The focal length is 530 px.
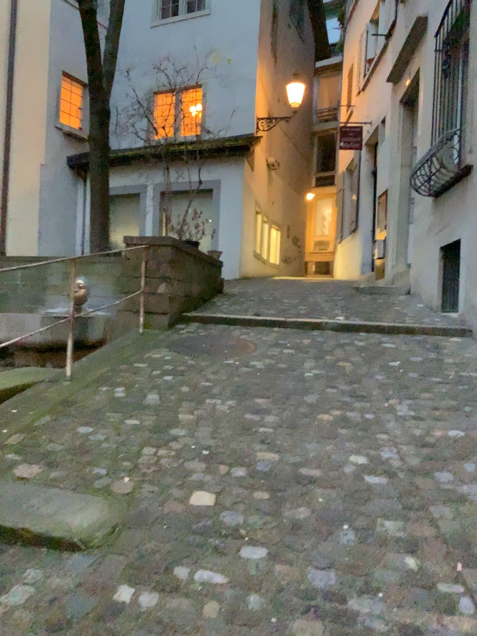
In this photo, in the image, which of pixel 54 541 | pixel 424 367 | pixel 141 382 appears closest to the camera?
pixel 54 541

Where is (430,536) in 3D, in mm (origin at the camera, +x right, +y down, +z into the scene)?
(723, 848, 1992)

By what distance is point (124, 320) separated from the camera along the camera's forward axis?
16.1 feet

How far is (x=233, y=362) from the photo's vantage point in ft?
12.9

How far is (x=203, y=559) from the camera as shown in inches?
71.5

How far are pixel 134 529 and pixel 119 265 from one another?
3.30m

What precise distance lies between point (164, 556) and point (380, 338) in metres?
3.32

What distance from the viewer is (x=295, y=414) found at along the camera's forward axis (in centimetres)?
304

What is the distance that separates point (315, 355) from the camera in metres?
4.22

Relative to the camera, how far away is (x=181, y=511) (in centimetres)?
207

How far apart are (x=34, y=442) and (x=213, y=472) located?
888 mm

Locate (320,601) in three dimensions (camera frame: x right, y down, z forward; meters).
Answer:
(0.26, 0.91, 1.65)

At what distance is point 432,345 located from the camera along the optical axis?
14.7 ft

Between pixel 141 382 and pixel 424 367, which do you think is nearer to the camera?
pixel 141 382

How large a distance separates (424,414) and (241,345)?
172cm

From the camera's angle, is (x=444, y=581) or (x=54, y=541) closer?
(x=444, y=581)

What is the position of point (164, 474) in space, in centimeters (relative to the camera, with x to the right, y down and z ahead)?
(-32, 72, 233)

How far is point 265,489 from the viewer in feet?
7.38

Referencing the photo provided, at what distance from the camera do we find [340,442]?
8.95 ft

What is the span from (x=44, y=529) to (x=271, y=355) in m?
2.48

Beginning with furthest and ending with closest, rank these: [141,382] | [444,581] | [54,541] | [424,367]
[424,367]
[141,382]
[54,541]
[444,581]

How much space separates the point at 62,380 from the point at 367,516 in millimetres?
2160
